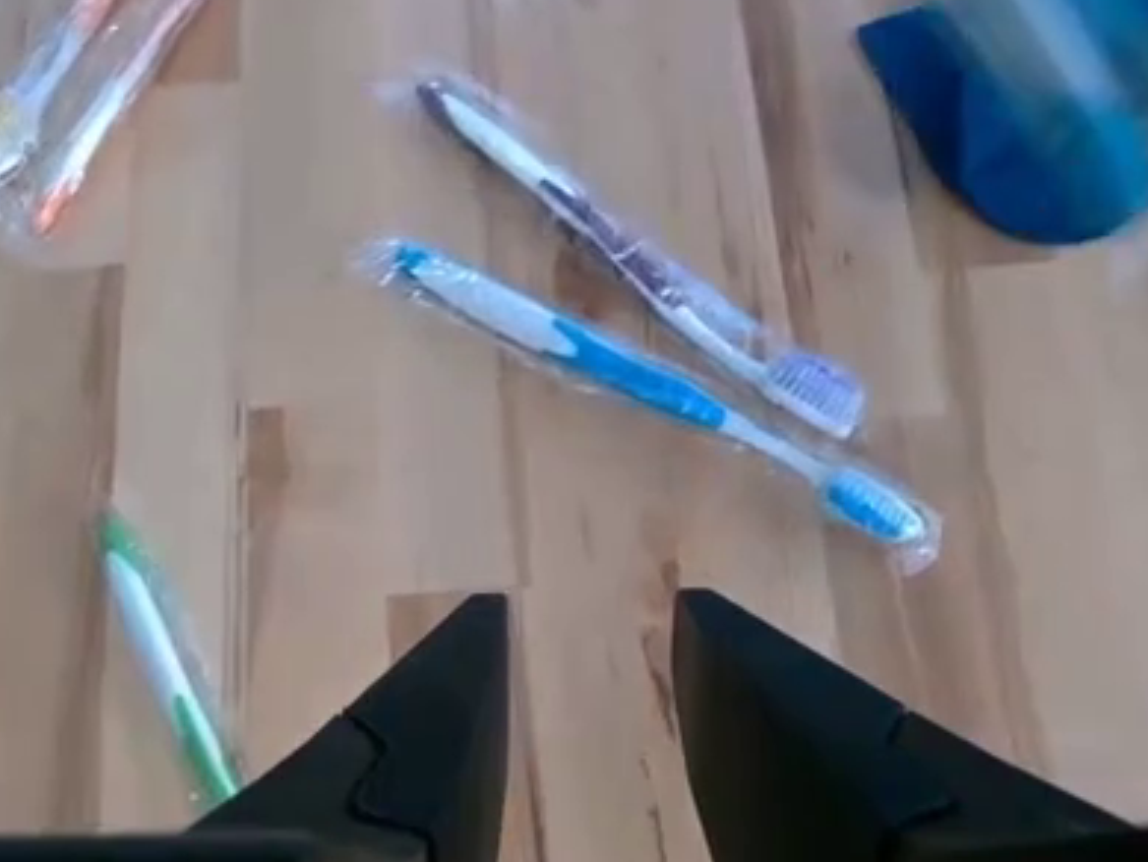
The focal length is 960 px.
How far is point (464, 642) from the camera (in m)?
0.09
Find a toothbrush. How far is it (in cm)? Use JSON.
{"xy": [807, 385], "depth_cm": 29.6}
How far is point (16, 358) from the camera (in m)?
0.32
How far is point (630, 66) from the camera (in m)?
0.34
